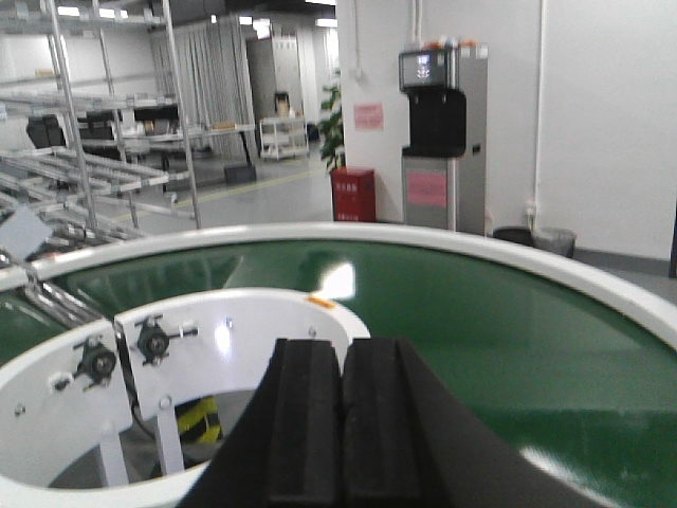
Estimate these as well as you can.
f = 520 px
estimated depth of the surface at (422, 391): 0.09 metres.
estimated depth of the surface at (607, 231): 3.01 metres.
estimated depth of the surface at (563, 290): 1.11 metres.
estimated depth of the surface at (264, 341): 1.12 metres.
